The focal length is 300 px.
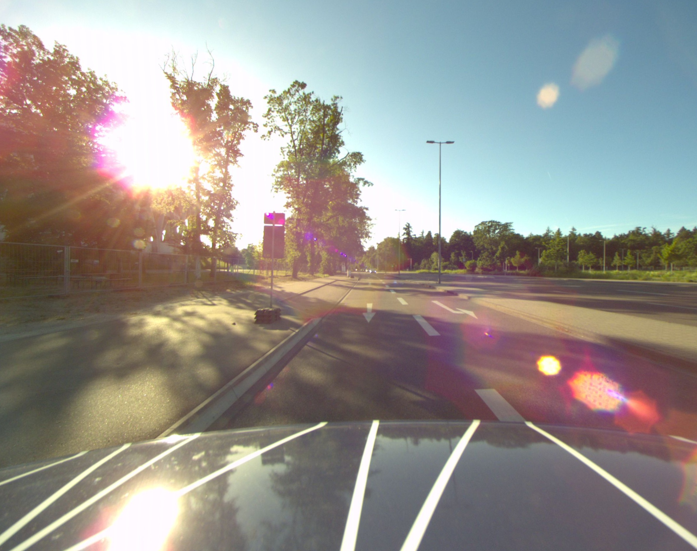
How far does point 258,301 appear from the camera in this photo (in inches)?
550

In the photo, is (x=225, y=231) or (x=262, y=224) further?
(x=225, y=231)

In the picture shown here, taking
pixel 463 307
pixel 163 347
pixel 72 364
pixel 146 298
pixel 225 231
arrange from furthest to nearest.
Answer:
pixel 225 231 → pixel 146 298 → pixel 463 307 → pixel 163 347 → pixel 72 364

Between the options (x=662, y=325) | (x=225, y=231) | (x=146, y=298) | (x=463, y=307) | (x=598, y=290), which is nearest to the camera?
(x=662, y=325)

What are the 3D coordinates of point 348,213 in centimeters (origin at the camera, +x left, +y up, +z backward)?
(-31, 864, -4166)

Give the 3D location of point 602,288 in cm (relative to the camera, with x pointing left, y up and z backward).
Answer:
(-1701, -85, -1831)

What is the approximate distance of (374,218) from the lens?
5906 centimetres

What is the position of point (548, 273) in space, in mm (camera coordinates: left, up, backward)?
(-27625, 250, -38343)

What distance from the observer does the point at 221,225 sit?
1159 inches

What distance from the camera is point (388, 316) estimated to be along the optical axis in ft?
34.2

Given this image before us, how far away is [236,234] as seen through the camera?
2906 centimetres

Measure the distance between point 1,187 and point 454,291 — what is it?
30299mm

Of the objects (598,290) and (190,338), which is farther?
(598,290)

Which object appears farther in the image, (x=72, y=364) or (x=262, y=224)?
(x=262, y=224)

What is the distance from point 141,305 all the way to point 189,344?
6.94 metres

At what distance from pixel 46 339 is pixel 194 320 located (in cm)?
294

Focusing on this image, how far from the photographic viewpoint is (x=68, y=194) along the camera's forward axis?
23205 mm

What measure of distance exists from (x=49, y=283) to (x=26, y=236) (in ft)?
23.5

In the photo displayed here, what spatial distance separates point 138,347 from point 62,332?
2849mm

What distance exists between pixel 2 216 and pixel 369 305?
26.2 metres

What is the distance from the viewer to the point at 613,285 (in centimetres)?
1971

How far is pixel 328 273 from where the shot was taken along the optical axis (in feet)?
166

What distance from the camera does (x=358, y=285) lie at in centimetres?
2916
